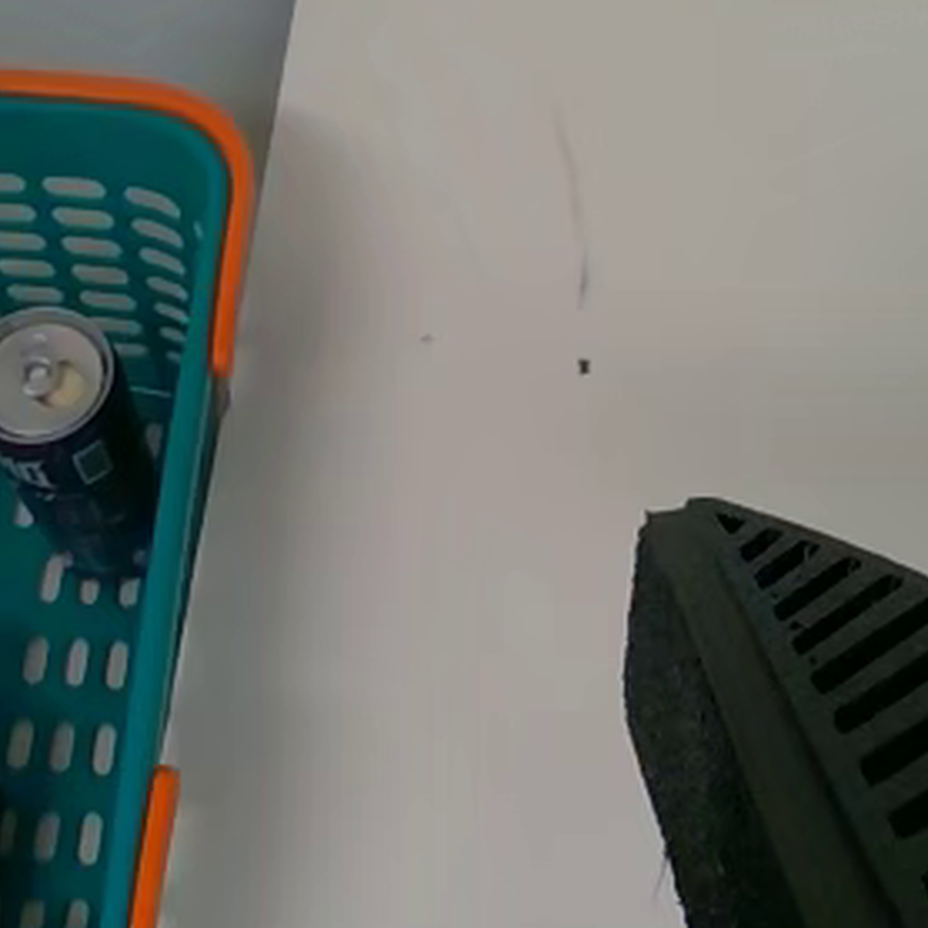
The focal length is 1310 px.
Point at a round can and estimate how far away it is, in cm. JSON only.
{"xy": [48, 395], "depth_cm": 46.4}
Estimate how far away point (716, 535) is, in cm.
11.2
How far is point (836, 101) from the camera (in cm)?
52.0
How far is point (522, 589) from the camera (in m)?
0.440
